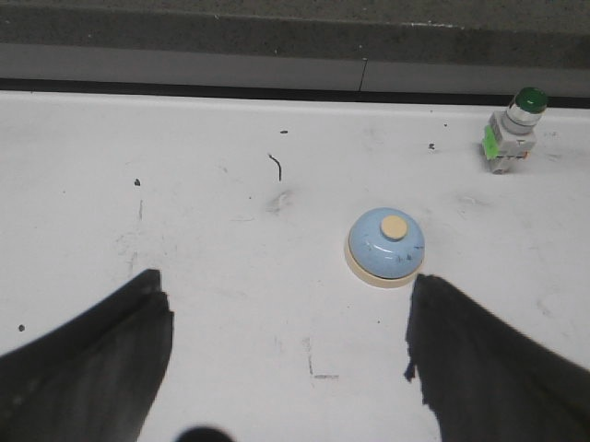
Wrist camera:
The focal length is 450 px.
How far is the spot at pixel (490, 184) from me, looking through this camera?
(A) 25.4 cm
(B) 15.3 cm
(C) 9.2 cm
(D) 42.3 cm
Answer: D
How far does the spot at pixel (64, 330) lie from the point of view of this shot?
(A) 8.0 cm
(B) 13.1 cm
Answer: A
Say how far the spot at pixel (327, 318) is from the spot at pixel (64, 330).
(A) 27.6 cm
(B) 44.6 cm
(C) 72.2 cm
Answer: A
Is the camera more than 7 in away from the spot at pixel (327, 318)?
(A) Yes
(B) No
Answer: A
